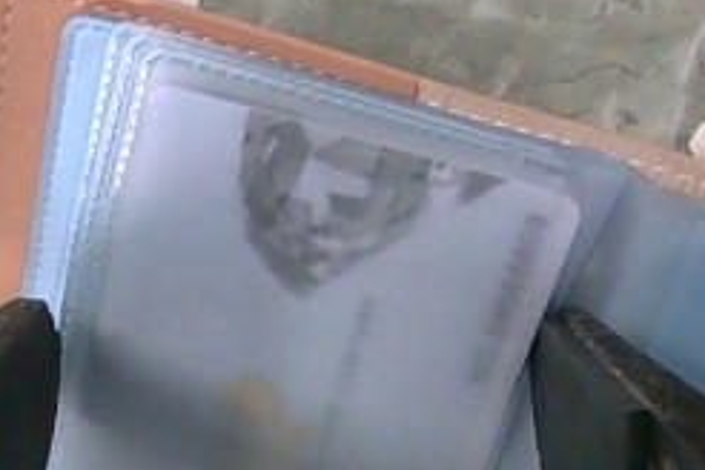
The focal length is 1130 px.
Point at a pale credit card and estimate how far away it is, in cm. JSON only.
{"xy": [308, 310], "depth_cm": 13.8}
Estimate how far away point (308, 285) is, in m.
0.14
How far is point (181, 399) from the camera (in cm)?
14.4
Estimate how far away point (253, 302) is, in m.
0.14
